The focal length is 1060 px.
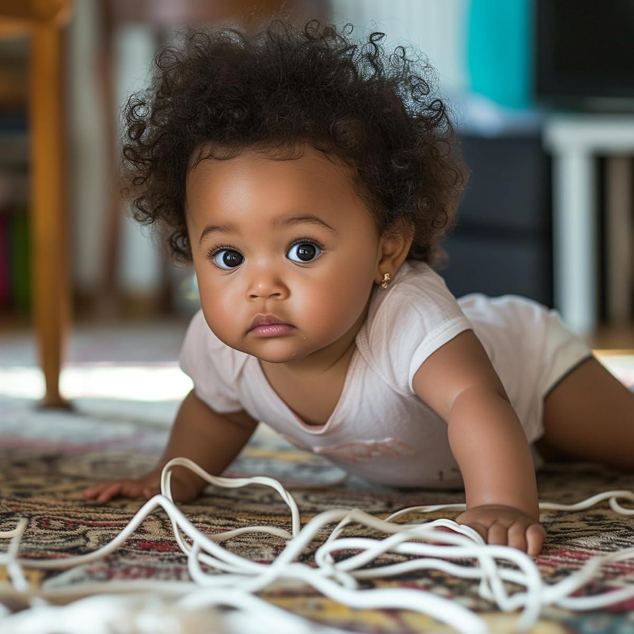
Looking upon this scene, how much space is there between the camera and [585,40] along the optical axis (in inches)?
92.3

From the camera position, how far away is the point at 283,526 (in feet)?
2.25

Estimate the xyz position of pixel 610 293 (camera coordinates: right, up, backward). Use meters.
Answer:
(0.72, 0.06, -2.61)

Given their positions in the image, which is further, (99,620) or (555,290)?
(555,290)

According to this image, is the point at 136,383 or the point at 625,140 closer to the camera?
the point at 136,383

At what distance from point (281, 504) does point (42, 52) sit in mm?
782

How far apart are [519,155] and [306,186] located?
153 centimetres

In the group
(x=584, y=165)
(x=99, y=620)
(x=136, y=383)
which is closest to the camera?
(x=99, y=620)

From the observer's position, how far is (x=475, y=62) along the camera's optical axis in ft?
8.69

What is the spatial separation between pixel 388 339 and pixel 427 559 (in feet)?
0.81

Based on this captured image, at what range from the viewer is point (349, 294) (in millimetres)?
712

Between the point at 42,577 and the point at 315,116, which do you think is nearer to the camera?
the point at 42,577

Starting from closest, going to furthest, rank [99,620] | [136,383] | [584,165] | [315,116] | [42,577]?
[99,620], [42,577], [315,116], [136,383], [584,165]

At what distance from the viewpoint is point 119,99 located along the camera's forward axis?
2.98m

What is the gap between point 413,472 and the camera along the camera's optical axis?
33.9 inches

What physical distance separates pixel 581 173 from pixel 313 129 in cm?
157

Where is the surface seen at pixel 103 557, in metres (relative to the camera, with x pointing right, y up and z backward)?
(-0.12, -0.13, -0.58)

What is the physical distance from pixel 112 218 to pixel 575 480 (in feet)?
7.07

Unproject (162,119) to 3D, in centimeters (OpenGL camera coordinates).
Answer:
(-11, 15, -78)

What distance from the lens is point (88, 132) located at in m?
3.18

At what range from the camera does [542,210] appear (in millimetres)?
2146

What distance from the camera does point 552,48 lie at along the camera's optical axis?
233 cm

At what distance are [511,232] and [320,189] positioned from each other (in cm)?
151
